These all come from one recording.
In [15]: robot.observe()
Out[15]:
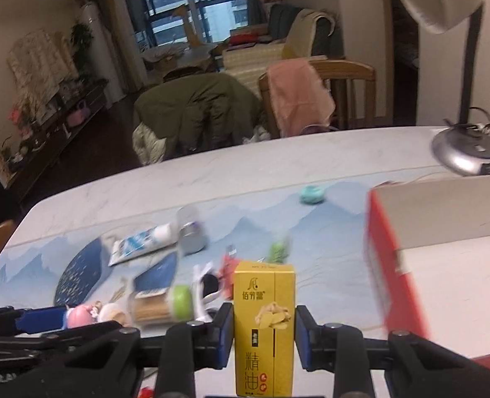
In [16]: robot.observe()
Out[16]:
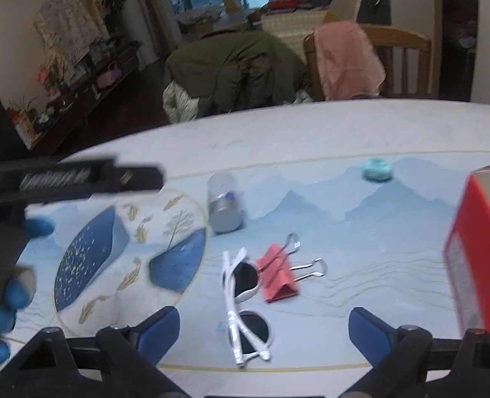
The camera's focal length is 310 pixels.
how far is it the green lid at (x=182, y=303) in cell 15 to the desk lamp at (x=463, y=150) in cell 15 about 21.6 inches
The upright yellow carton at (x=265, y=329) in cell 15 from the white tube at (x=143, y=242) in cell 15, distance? about 15.0 inches
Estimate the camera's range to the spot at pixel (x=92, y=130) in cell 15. about 145.6 inches
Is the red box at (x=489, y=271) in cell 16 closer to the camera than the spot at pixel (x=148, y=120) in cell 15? yes
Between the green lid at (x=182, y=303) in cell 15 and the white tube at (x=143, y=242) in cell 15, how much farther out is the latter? about 4.9 inches
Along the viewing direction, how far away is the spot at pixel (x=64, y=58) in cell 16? about 110.3 inches
